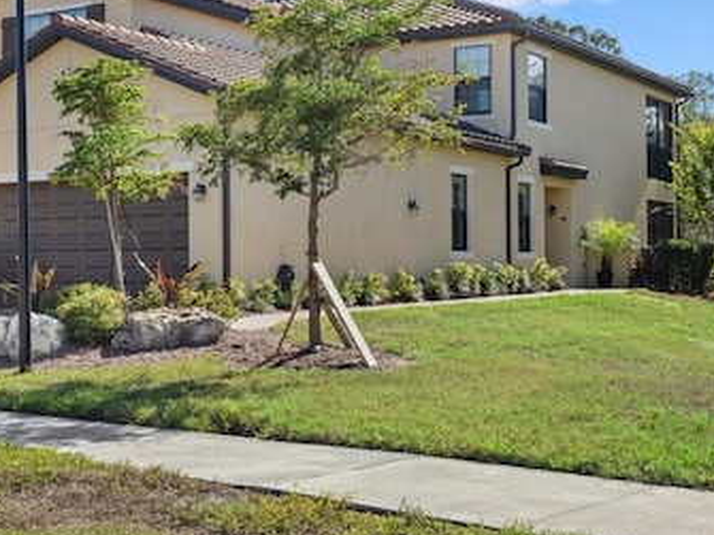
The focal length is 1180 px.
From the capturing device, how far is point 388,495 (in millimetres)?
7534

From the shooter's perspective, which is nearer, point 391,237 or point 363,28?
point 363,28

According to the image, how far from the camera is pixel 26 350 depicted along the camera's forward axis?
14.2m

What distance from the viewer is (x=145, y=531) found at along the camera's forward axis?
21.8 feet

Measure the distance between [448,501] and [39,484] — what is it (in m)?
2.75

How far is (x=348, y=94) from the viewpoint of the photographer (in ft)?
43.4

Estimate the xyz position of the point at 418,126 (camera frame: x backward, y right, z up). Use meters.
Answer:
(-14.91, 0.77, 1.77)

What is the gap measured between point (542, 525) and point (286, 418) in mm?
3831

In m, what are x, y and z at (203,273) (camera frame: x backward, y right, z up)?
(-18.35, -2.39, -0.10)

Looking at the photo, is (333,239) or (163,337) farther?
(333,239)

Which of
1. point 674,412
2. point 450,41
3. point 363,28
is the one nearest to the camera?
point 674,412

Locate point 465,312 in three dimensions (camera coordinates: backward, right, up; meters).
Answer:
(-19.35, 1.76, -0.72)

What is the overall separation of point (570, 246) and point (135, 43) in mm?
13415

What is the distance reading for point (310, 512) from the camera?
274 inches

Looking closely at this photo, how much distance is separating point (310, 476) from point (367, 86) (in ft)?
22.2

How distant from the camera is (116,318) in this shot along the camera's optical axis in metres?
15.6

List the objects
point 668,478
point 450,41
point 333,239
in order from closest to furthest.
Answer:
point 668,478 → point 333,239 → point 450,41

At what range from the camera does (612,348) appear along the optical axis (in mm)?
16792

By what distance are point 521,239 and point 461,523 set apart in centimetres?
2063

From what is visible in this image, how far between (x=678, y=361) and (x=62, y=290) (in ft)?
30.3

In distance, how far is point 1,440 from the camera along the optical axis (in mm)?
9650

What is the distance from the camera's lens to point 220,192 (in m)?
18.3

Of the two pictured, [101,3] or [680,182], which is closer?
[101,3]
